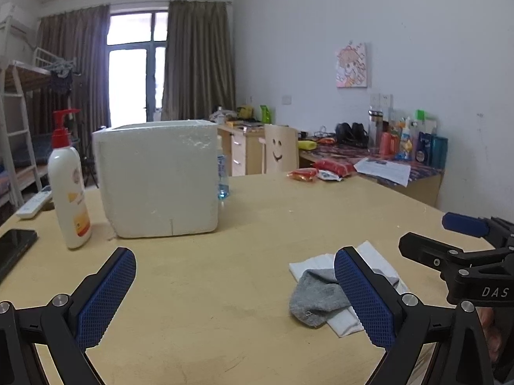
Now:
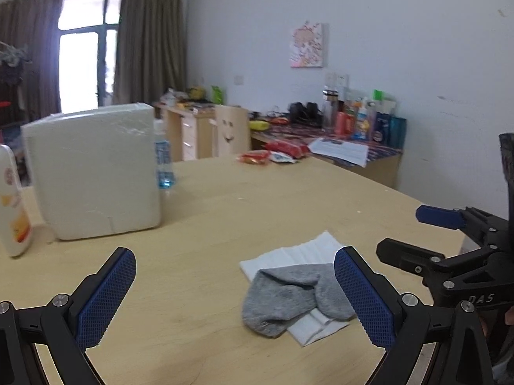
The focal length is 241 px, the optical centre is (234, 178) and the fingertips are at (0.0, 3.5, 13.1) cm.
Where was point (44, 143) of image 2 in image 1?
[115, 148]
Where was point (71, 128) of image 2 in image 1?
[141, 137]
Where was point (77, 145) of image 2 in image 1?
[147, 154]
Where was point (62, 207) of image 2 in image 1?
[126, 208]
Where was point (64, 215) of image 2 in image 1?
[127, 215]
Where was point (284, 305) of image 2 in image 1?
[326, 299]
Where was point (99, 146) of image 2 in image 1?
[167, 155]
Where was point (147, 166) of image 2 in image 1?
[210, 177]
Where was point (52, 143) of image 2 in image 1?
[122, 149]
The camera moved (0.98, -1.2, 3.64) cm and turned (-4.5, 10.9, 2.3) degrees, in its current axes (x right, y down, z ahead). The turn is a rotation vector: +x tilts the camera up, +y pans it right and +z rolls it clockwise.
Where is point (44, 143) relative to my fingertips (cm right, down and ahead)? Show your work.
Match in image 1: (115, 148)
Lens distortion: too large to triangulate
Estimated depth ~ 21.4 cm
Right of the camera ~ -22.1 cm
Down from the camera ~ -4.1 cm
From the fingertips = (right, down, depth) - fingertips = (-22.1, -4.1, 21.4) - (0.0, 3.5, 13.1) = (-22.1, -7.6, 8.3) cm
Between the fingers? no
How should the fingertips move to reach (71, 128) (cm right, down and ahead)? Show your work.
Match in image 1: (141, 137)
Lens distortion: too large to triangulate
Estimated depth ~ 22.5 cm
Right of the camera ~ -18.6 cm
Down from the camera ~ -5.7 cm
From the fingertips = (right, down, depth) - fingertips = (-18.6, -5.7, 22.5) - (0.0, 3.5, 13.1) = (-18.6, -9.2, 9.4) cm
Between the fingers? no
